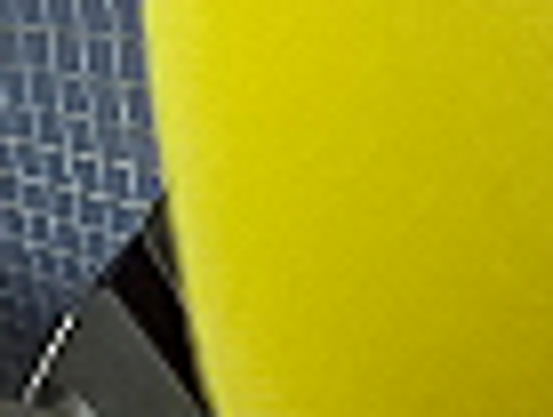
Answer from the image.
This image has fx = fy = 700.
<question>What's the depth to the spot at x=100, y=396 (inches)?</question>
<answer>Roughly 23.5 inches from the viewpoint.</answer>
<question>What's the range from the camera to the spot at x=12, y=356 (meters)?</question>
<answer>It's roughly 1.223 meters from the lens.</answer>
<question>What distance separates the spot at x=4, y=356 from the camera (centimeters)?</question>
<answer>Approximately 123.4 centimeters.</answer>
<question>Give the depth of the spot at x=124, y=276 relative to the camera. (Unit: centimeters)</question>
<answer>Looks like 55.9 centimeters.</answer>
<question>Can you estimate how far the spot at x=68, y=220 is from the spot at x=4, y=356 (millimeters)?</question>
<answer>roughly 362 millimeters</answer>
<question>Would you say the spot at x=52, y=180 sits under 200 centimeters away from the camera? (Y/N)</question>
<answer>Y</answer>
